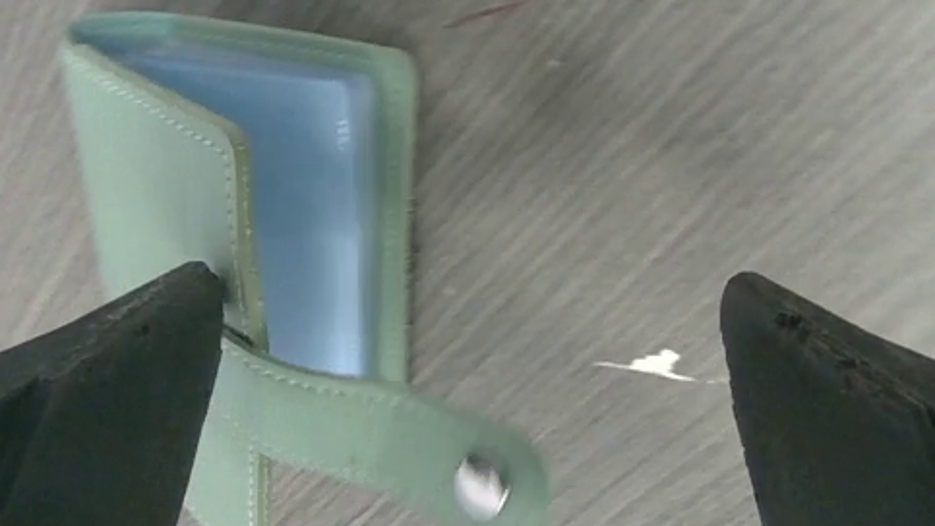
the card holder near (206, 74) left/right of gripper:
left
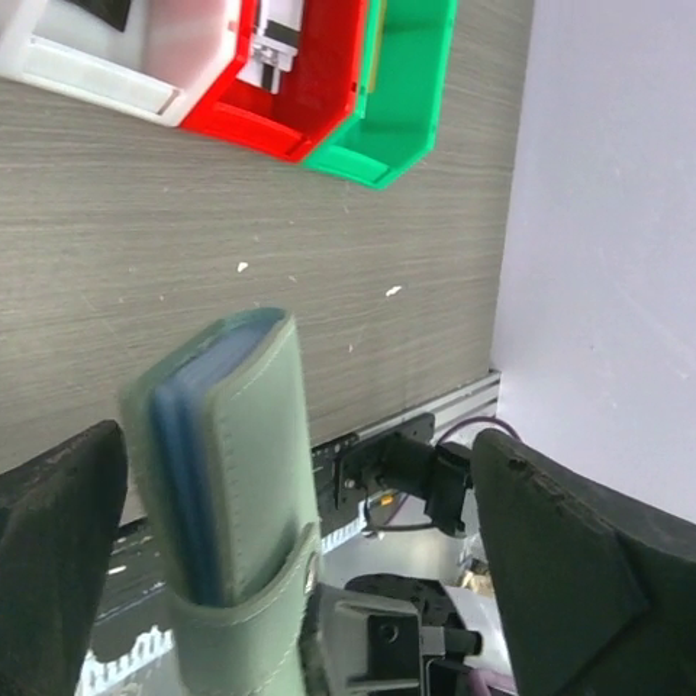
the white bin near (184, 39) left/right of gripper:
left
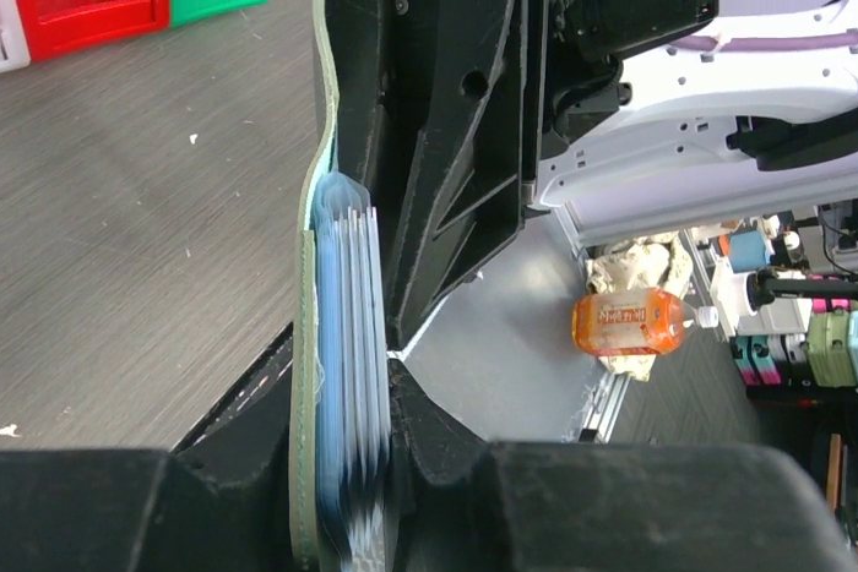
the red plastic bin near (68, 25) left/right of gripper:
left
